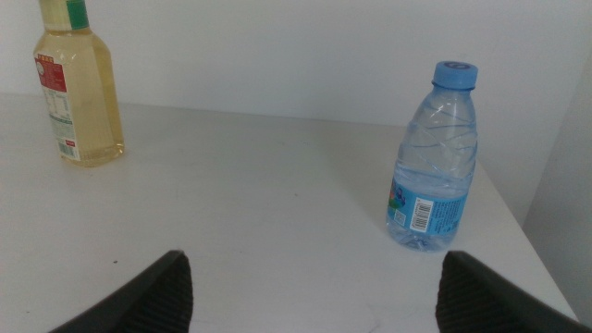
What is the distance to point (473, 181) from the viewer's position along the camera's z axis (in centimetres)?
51.2

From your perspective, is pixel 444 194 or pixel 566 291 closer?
pixel 444 194

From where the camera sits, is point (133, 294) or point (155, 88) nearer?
point (133, 294)

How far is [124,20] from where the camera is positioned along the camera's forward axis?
0.60 m

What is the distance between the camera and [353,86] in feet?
2.07

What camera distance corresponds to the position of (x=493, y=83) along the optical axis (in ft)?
2.02

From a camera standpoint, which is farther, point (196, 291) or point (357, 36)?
point (357, 36)

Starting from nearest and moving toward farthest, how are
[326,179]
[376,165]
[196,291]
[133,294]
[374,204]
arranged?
[133,294] < [196,291] < [374,204] < [326,179] < [376,165]

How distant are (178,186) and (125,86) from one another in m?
0.28

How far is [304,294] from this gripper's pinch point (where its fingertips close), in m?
0.23

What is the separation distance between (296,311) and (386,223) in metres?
0.15

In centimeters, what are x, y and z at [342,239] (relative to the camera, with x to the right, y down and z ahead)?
(4.4, 7.0, 39.8)

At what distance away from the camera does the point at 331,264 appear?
0.37 meters

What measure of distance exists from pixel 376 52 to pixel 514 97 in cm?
22.0

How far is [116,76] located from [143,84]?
0.04m

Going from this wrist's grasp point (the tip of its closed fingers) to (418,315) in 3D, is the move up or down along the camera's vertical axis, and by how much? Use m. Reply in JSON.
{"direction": "down", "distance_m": 0.083}

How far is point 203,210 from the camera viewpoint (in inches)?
16.56

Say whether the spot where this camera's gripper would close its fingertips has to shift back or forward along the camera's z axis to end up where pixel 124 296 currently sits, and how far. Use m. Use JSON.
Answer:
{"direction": "back", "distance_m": 0.031}

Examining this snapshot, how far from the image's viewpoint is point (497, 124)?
648 mm

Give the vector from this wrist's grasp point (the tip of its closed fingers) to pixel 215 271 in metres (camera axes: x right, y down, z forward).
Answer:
(-0.074, 0.056, 0.229)

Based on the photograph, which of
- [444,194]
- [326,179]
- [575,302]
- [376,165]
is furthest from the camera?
[575,302]

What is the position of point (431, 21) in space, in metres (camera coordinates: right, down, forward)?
(0.186, -0.198, 0.578)

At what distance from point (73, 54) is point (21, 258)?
198 millimetres

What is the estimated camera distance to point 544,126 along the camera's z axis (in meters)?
0.65

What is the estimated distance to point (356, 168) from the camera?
0.52 m

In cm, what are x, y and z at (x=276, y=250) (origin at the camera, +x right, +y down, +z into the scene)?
(-1.8, 7.6, 37.6)

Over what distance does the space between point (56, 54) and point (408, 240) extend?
1.251 ft
